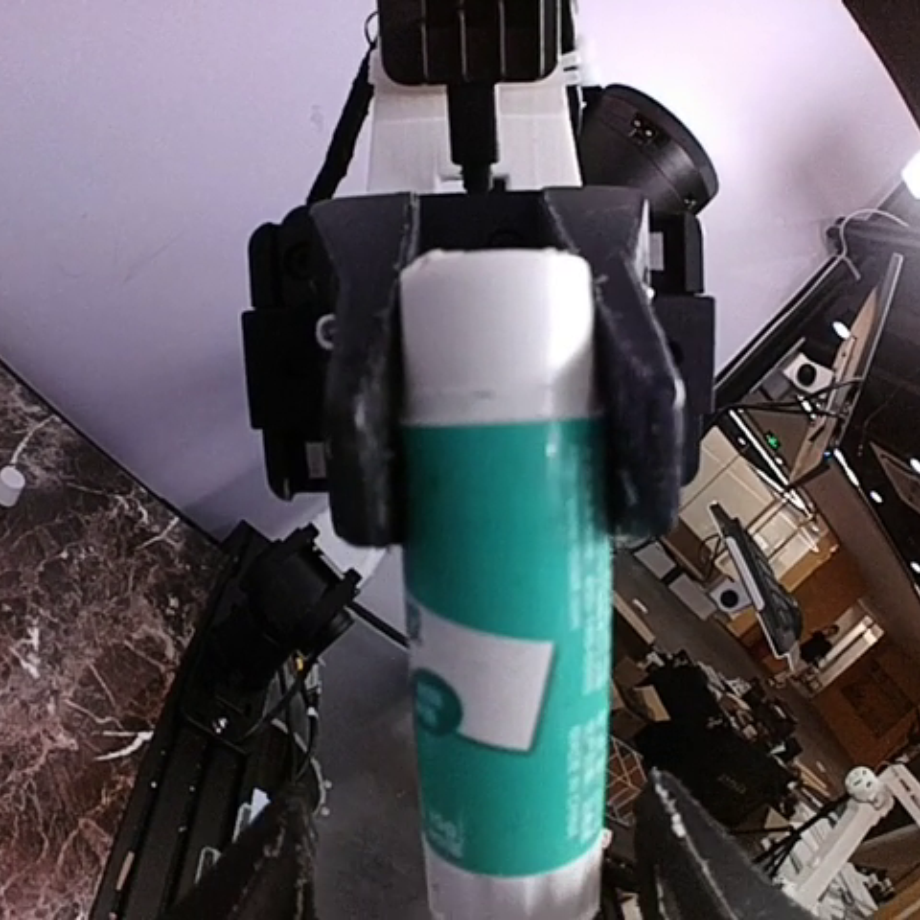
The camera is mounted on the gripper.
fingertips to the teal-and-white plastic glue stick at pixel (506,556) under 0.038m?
Nope
